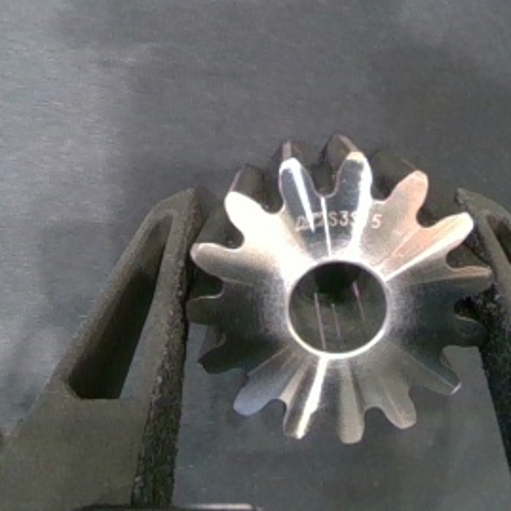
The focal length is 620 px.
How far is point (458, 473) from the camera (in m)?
0.168
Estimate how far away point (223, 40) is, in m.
0.118
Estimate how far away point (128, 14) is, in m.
0.115
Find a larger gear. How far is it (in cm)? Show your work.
Pixel: (331, 306)
Opposite edges: (285, 406), (396, 158)
Apparent size = √((396 − 285)² + (406 − 158)²) = 272 px
Physical size ≈ 4.5 cm
Distance from the camera = focal length × physical size ÷ apparent size = 620 × 4.5 ÷ 272 = 10.3 cm
